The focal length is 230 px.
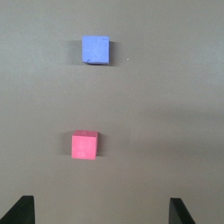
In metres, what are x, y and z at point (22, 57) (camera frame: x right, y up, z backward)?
(-0.228, 0.139, -0.596)

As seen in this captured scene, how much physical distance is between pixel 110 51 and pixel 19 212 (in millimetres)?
516

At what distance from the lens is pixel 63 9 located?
0.580 meters

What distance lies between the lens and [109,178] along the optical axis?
644mm

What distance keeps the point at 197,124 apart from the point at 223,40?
22.5 cm

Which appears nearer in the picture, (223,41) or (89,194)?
(223,41)

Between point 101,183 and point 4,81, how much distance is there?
38.1 centimetres

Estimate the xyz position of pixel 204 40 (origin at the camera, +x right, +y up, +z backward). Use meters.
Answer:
(0.238, 0.183, -0.591)

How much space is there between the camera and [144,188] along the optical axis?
0.648 metres

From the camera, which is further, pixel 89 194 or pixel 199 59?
pixel 89 194

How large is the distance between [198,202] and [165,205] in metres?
0.100

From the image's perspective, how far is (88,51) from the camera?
0.538 metres

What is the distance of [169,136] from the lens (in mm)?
626

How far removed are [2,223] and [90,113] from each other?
0.507 metres

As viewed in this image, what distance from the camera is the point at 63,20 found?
58.3 centimetres

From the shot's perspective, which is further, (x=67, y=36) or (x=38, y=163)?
(x=38, y=163)

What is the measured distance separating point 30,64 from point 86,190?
375 millimetres

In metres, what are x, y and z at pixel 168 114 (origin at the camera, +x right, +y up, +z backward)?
(0.154, -0.007, -0.618)

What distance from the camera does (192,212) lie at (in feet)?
2.161

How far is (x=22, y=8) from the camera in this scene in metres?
0.580

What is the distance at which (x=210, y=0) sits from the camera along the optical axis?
1.893 ft
